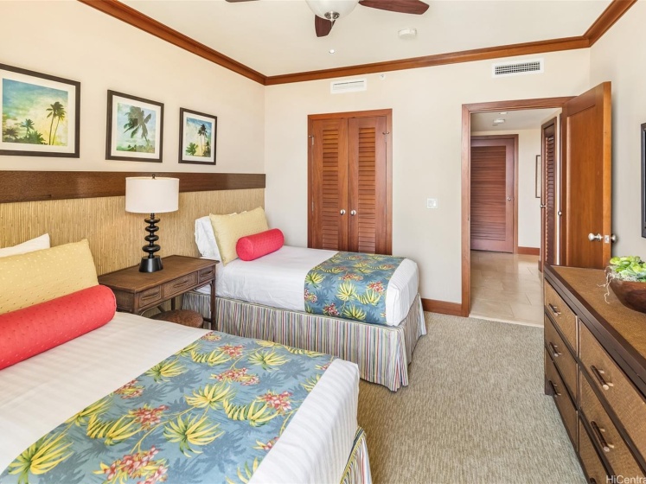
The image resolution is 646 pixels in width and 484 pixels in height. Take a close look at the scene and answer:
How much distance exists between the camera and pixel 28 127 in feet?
6.92

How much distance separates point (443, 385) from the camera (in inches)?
102

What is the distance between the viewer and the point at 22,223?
82.1 inches

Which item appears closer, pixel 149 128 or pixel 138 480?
pixel 138 480

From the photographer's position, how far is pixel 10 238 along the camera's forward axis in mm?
2027

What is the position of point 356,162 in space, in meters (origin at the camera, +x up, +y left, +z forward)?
(0.94, -0.39, 4.24)

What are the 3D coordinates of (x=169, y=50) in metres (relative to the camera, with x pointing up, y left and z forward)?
(1.66, 1.33, 3.10)

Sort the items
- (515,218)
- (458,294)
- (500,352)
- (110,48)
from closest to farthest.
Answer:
1. (110,48)
2. (500,352)
3. (458,294)
4. (515,218)

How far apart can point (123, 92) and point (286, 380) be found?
100 inches

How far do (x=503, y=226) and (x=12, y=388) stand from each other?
8023 millimetres

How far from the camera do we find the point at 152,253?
2.63 meters

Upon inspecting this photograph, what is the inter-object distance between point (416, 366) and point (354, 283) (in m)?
0.86

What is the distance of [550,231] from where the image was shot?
5.12m

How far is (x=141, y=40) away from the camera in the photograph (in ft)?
9.28

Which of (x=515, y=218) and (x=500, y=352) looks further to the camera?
(x=515, y=218)

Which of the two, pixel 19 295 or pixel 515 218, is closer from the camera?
pixel 19 295

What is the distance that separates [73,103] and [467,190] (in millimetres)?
3499

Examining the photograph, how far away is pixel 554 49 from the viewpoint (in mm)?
3432

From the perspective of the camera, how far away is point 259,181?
4550mm

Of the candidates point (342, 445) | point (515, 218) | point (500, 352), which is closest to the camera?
point (342, 445)

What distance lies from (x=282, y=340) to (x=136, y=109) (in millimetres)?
2154

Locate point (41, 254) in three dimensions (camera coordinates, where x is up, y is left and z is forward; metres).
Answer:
(-0.06, 1.40, 1.75)

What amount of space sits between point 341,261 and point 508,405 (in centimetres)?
163
